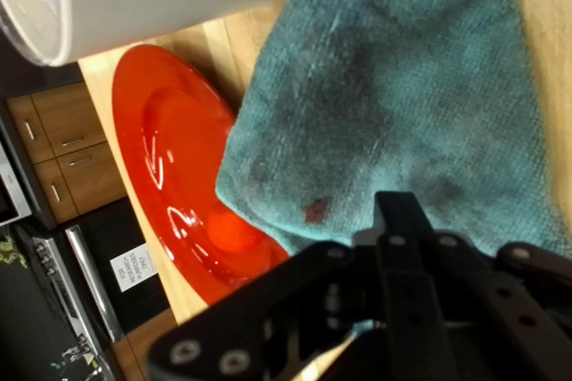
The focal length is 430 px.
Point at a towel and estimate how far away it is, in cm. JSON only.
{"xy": [389, 104], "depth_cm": 16.7}
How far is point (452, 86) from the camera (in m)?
0.16
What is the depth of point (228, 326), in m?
0.09
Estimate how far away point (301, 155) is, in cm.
17.8
